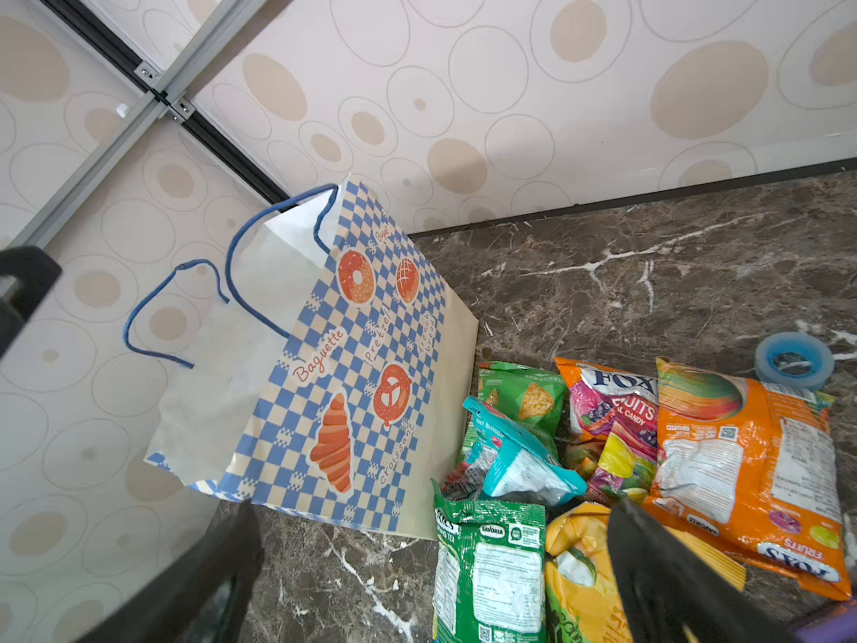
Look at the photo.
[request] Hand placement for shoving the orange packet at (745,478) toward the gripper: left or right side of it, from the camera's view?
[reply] Right.
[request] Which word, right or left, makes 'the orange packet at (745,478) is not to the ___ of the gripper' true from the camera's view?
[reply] Left.
